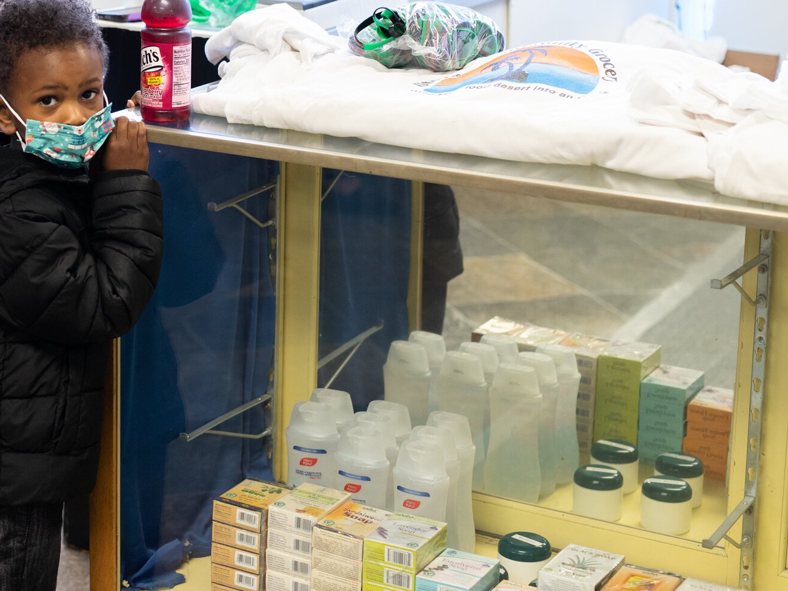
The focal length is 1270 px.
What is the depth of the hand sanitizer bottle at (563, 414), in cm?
173.3
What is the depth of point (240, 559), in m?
1.69
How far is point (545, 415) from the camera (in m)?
1.74
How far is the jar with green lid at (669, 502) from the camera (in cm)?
162.3
